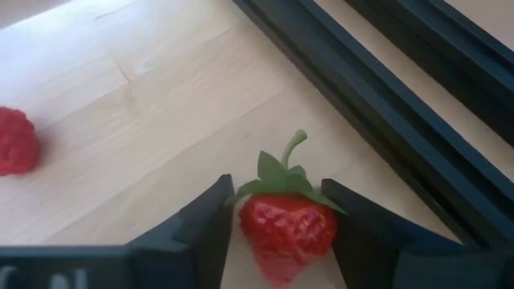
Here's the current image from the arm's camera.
<question>A box must be placed so both the red raspberry and the red strawberry located at [287, 229] are to its right in the image. Which one should it sit just beside, the red strawberry located at [287, 229] or the red raspberry?</question>
<answer>the red raspberry</answer>
<question>Sliding the red raspberry straight sideways in the image until it meets the red strawberry located at [287, 229], which direction would it travel: left or right?</question>
<answer>right</answer>
